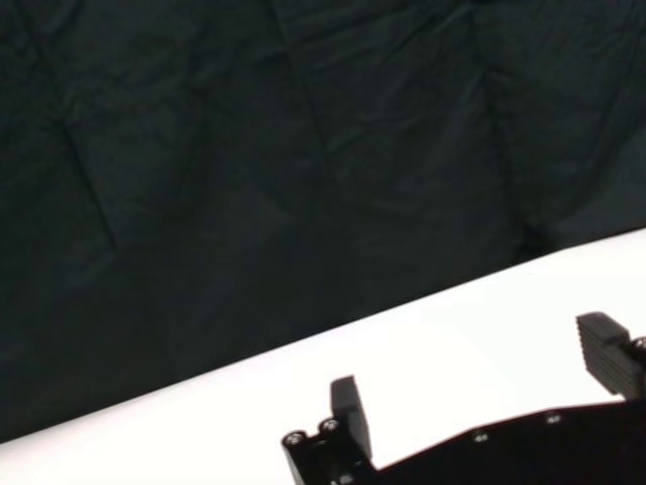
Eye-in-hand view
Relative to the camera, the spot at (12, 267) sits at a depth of 53.4 cm.
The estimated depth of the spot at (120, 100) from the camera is 51.0 cm.
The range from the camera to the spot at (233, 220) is 55.5 cm.
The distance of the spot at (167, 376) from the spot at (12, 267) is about 16.9 cm.
